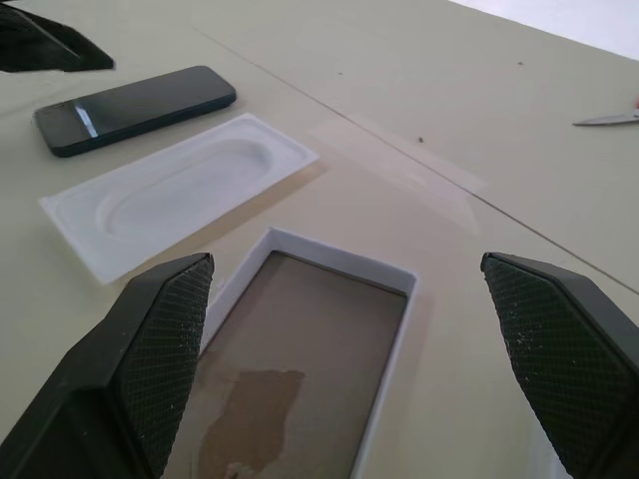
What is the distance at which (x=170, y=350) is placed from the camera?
0.237 feet

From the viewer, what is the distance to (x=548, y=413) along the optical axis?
7.3cm

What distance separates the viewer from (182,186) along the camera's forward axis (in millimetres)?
273

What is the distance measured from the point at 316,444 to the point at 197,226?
0.470 feet

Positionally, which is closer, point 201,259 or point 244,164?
point 201,259

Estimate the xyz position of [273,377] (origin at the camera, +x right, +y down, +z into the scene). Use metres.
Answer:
(-0.019, 0.064, 0.181)

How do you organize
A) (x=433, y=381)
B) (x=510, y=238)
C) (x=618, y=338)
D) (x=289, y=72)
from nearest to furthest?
(x=618, y=338)
(x=433, y=381)
(x=510, y=238)
(x=289, y=72)

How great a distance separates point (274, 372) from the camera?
0.182 m

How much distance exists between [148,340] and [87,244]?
0.198 meters

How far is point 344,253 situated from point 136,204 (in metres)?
0.145

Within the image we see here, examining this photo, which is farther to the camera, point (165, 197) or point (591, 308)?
point (165, 197)

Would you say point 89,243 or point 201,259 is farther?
point 89,243

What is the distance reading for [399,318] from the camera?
0.662 feet

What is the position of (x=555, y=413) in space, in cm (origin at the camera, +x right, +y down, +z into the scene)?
(4.4, 3.2, 7.1)

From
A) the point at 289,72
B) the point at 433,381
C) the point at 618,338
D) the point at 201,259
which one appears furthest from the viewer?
the point at 289,72

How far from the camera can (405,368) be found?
18.3 centimetres

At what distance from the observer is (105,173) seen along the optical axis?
279 millimetres

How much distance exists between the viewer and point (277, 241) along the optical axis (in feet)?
0.747

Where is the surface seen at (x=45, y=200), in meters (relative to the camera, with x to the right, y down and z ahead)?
(-0.178, -0.026, 0.257)

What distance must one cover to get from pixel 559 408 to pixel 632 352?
1.9 centimetres

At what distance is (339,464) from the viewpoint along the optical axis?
0.510ft

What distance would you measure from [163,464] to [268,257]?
0.163 metres

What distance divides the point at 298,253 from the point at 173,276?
0.491 ft
